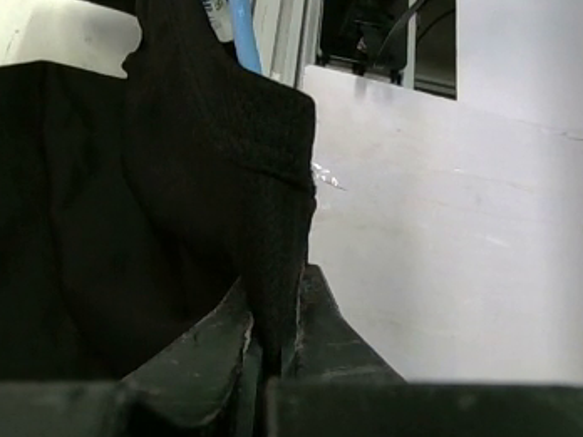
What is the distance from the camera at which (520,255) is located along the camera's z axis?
18.45 inches

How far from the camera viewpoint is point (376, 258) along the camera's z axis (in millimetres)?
444

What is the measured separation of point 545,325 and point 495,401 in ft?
1.489

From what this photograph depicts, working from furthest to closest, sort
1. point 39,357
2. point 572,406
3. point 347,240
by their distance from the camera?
1. point 347,240
2. point 39,357
3. point 572,406

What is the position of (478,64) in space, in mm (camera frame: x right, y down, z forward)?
(154, -127, 533)

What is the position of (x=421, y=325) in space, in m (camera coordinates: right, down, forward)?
(0.086, 0.070, 0.432)

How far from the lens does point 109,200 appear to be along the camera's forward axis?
15.74 inches

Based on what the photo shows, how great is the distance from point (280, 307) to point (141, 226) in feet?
0.969

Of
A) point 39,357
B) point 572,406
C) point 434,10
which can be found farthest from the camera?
point 434,10

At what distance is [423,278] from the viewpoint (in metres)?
0.446

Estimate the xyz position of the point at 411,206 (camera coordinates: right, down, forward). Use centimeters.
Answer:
(8.5, -0.8, 46.5)

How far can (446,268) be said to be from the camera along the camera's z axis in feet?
1.484

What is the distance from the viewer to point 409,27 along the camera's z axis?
0.528 metres

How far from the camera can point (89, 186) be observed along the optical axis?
1.326ft

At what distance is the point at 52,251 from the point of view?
0.390 m

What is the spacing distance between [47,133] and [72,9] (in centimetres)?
11.2

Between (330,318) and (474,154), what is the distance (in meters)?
0.416

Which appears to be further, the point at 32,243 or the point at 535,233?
the point at 535,233

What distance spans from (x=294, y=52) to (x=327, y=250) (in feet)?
0.521

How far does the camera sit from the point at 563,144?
518 mm

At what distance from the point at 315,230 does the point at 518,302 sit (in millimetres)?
151

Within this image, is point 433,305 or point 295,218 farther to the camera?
point 433,305

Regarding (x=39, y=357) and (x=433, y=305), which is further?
(x=433, y=305)
